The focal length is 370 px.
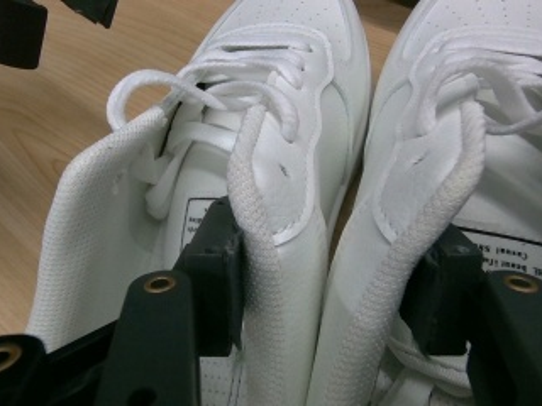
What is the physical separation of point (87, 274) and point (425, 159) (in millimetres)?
101

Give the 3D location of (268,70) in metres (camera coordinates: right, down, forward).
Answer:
(-0.001, -0.050, 0.140)

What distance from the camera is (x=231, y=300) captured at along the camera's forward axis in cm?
7.5

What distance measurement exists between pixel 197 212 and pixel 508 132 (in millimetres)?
105

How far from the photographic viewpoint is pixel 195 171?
0.425 feet

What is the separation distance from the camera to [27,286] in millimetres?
203

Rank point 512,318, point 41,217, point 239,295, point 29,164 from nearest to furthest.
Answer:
point 512,318
point 239,295
point 41,217
point 29,164

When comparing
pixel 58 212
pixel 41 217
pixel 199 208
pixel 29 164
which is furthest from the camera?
pixel 29 164

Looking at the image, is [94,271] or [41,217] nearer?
[94,271]

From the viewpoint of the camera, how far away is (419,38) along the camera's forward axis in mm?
157

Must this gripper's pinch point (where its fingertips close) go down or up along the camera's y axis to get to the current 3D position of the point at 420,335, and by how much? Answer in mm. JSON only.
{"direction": "down", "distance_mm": 22}

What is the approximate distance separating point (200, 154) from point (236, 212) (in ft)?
0.164

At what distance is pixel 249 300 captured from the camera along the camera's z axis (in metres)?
0.086

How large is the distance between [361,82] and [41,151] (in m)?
0.210

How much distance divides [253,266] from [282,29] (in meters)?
0.121

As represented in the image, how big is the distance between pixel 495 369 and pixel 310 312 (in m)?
0.040

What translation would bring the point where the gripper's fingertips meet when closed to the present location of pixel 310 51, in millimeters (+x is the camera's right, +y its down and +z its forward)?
(3, -70, 41)

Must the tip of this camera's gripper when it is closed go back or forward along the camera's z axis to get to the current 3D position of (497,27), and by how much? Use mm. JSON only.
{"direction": "forward", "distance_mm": 28}

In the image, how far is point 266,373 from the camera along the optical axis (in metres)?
0.085

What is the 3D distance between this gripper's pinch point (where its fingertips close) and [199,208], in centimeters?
4.1

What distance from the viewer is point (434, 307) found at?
7.3 centimetres

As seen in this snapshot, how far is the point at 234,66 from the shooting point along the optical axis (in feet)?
0.436

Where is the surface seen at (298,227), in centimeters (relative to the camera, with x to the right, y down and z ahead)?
(0.7, 0.6, 8.9)

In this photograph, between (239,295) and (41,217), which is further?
(41,217)

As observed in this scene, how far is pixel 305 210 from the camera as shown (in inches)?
3.64

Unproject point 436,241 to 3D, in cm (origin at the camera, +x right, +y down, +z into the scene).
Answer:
(3.5, 0.8, 7.6)

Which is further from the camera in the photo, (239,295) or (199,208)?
(199,208)
